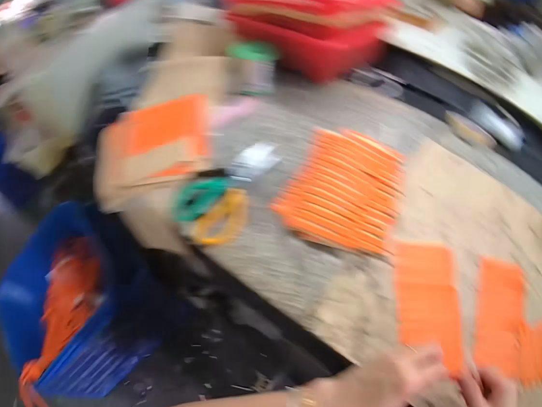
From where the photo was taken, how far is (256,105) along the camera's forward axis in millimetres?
620

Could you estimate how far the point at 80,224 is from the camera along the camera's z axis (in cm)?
90.9

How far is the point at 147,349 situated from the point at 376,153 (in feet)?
3.351

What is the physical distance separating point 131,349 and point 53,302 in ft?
1.141

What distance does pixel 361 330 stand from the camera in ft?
1.143

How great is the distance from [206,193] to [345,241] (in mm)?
239

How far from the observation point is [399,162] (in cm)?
47.3

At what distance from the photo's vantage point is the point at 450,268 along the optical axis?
1.210 ft

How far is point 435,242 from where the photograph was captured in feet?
1.296

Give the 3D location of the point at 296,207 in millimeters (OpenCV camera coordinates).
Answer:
(38, 6, 452)

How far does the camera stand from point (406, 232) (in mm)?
408

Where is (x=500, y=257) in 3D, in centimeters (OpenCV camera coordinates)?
(36.1, 7.2, 36.1)

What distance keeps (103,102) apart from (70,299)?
66.1 cm

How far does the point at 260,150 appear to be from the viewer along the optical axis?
0.536 m

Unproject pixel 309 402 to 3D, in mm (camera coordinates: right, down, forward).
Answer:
(39, 190, 240)

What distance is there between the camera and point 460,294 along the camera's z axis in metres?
0.342
